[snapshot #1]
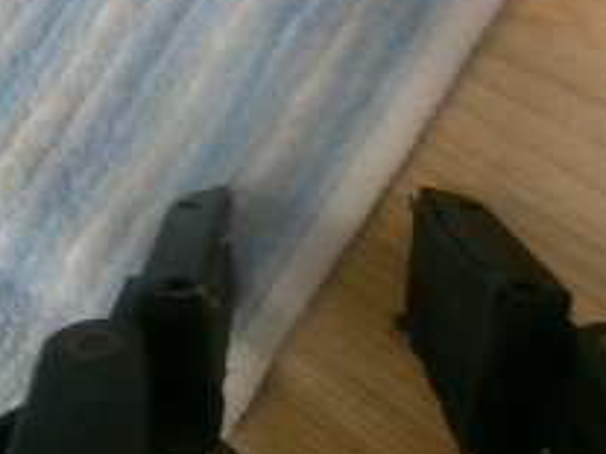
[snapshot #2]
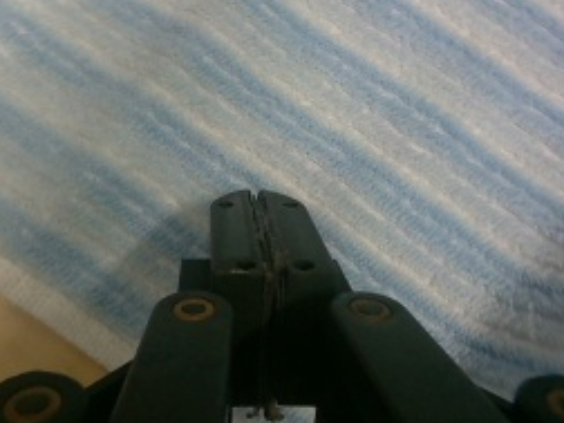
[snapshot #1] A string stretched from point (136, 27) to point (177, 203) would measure 35 millimetres.
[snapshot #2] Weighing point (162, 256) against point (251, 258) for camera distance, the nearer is point (251, 258).
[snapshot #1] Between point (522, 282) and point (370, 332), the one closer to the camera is point (522, 282).
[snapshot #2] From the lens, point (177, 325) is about 68 millimetres away.
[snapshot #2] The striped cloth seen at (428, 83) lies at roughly 124 millimetres from the camera.
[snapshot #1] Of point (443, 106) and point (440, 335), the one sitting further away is point (443, 106).
